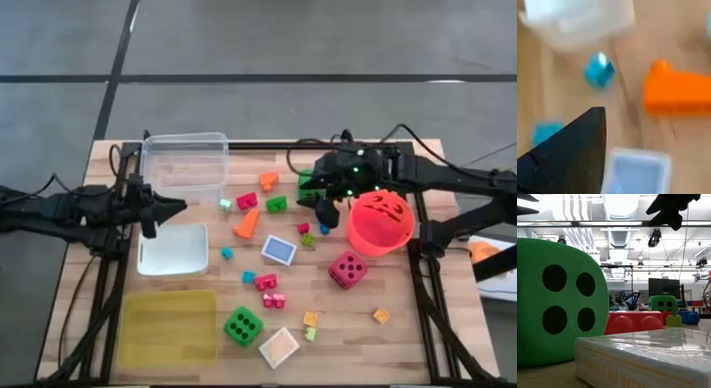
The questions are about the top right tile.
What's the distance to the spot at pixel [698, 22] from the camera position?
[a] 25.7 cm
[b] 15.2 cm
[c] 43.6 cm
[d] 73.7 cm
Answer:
[c]
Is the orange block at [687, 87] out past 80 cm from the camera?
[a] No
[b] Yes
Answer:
[a]
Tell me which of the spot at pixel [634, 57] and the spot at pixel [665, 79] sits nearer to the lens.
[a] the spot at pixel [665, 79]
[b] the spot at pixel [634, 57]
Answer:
[a]
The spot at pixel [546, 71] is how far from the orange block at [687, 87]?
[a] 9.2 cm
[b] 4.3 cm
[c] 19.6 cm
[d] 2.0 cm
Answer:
[c]
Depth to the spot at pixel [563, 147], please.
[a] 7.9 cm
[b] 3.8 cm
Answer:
[a]
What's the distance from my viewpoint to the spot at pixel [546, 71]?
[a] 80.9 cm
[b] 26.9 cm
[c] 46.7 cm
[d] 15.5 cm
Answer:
[c]
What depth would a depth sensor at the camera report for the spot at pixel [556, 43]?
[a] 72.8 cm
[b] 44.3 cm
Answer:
[b]
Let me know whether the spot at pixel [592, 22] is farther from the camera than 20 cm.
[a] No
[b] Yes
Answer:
[b]
